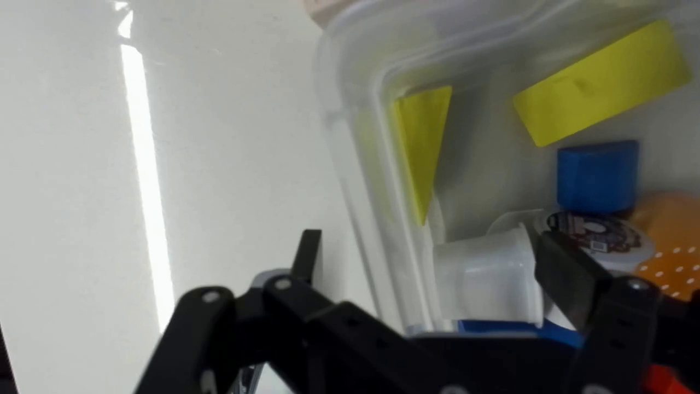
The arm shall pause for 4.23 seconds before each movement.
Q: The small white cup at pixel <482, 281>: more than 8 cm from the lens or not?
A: Yes
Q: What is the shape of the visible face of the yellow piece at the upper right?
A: The visible face of the yellow piece at the upper right is roughly rectangular.
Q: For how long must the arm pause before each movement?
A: 4.23 seconds
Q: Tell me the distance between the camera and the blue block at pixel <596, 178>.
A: 19.4 cm
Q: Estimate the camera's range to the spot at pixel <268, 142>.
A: 21.6 cm
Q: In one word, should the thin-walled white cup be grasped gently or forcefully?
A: Gently
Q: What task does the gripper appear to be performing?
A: The gripper appears to be reaching into a clear plastic container to handle one of the items inside.
